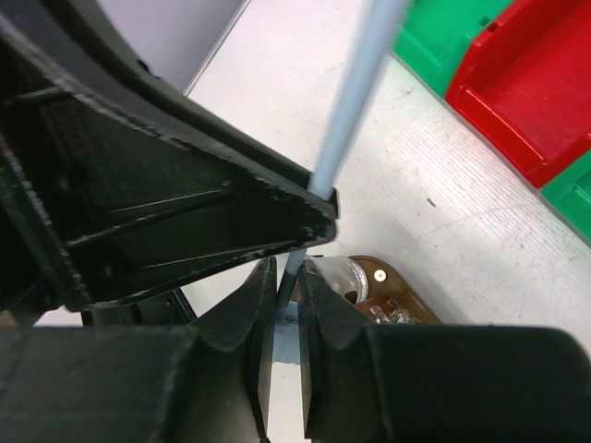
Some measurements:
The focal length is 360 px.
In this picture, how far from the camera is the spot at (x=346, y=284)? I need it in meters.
0.325 meters
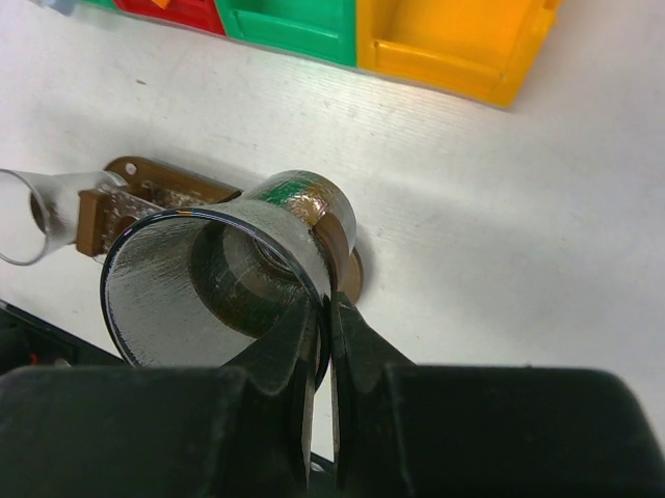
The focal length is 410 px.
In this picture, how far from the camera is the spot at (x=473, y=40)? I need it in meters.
0.319 meters
